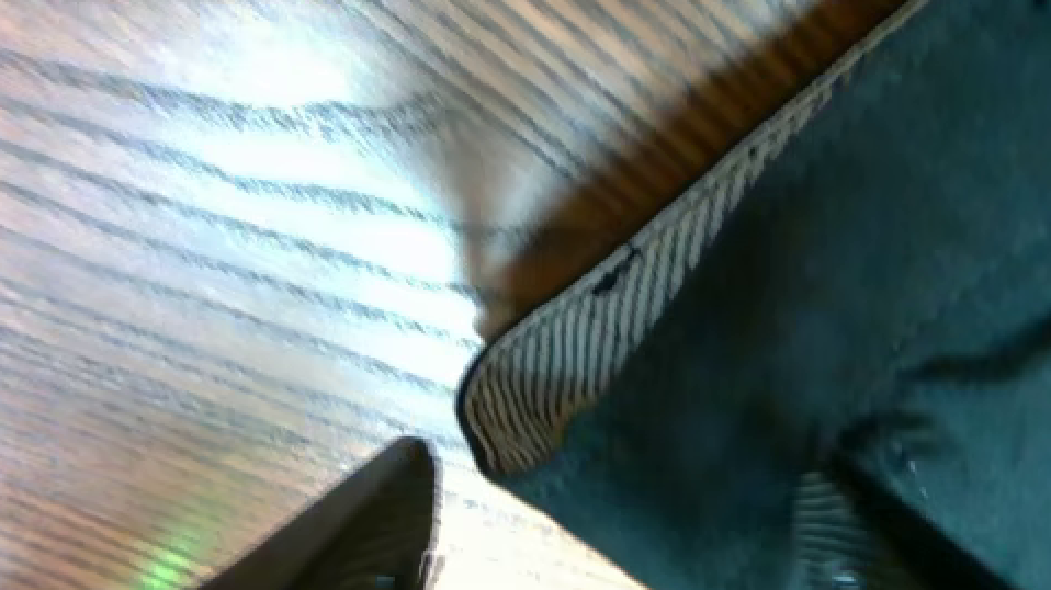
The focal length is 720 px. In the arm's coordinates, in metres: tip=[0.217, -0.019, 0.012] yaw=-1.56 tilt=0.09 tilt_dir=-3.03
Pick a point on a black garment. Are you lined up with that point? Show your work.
Black garment: at (984, 332)
Going straight down, the gripper lands at: (617, 477)
Gap right in the picture ≈ 0.049 m
Gap up in the picture ≈ 0.017 m
Picture right, in the arm's axes = (cos(yaw), sin(yaw)) = (cos(-1.56), sin(-1.56)) = (0.011, -1.000)
Picture up, in the arm's axes = (-sin(yaw), cos(yaw)) = (1.000, 0.011)
Move = gap right × picture right + gap up × picture up = 0.049 × (0.011, -1.000) + 0.017 × (1.000, 0.011) = (0.018, -0.049) m
Goal = tip + move = (0.217, -0.019) + (0.018, -0.049) = (0.235, -0.068) m
Distance to move = √(0.018² + (-0.049)²) = 0.052 m
Lined up (within 0.02 m)? 0.052 ≥ 0.02, so no
